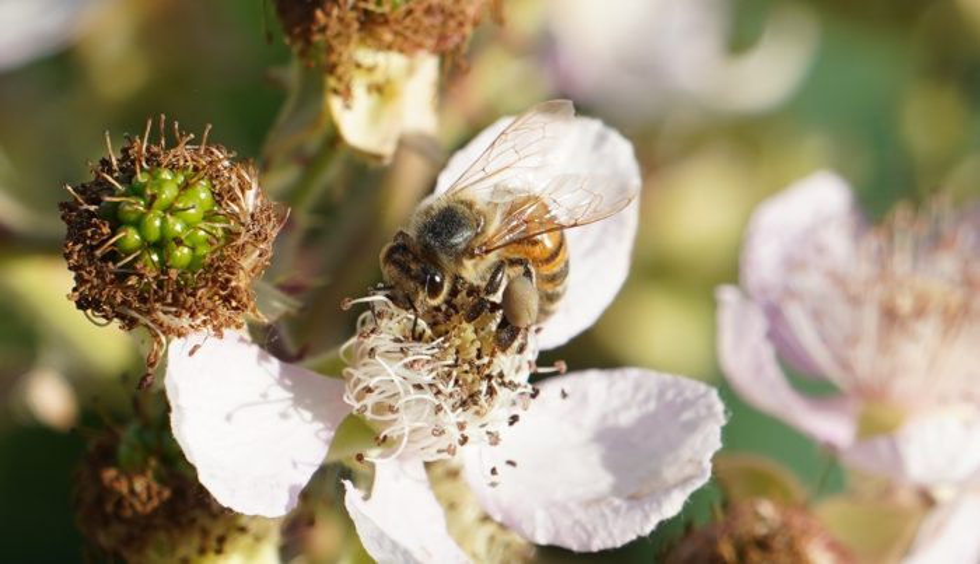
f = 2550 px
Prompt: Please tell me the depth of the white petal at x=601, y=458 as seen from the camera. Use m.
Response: roughly 0.153 metres

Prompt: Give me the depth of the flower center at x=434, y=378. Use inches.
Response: roughly 5.9 inches

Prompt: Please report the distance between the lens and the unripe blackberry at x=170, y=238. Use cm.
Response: roughly 13.4 centimetres

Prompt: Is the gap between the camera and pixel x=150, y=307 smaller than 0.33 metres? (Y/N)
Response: Y

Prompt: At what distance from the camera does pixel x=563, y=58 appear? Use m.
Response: roughly 0.204 metres

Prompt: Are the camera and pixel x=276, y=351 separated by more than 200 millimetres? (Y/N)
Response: N

